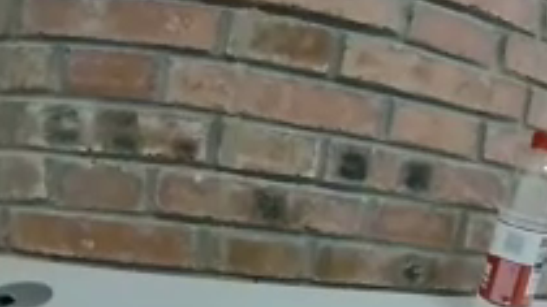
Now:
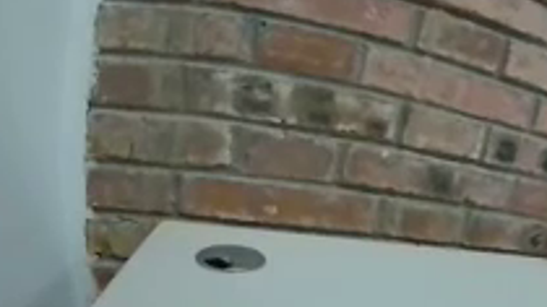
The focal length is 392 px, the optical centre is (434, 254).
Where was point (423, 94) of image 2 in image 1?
[237, 107]
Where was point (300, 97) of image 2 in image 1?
[104, 122]
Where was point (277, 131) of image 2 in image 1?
[85, 160]
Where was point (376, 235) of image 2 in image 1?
[201, 270]
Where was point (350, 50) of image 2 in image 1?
[151, 66]
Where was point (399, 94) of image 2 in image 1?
[208, 109]
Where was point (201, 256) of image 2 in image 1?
out of view
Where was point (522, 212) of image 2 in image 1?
[386, 239]
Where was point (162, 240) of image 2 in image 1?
out of view
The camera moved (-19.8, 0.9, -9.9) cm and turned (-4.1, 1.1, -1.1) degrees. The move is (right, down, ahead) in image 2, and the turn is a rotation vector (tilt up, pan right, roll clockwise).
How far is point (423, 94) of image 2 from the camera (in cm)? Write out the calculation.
In image 1: (237, 107)
Lens distortion: too large to triangulate
Depth by eye ~ 46.1 cm
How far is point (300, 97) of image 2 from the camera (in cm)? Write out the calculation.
In image 1: (104, 122)
Lens distortion: too large to triangulate
Depth by eye ~ 41.4 cm
